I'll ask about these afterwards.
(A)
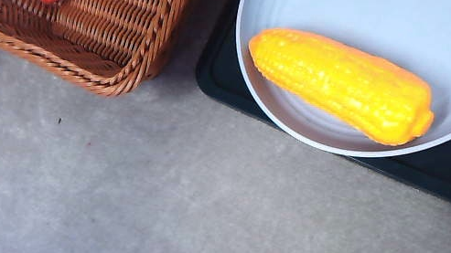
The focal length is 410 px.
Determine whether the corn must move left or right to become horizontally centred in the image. left
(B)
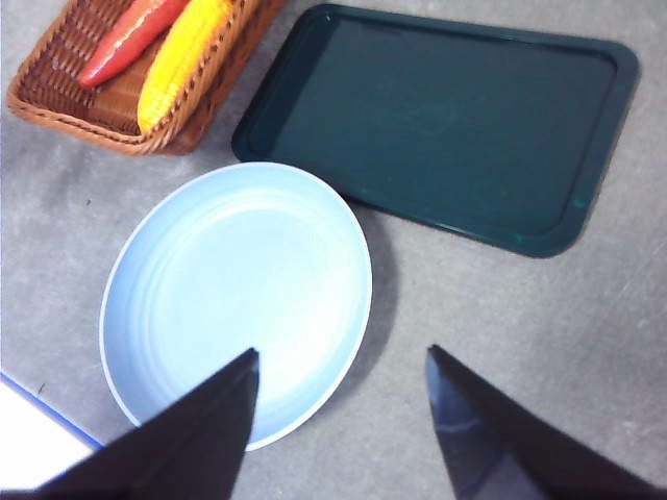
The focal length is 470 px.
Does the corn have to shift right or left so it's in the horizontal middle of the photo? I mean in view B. right
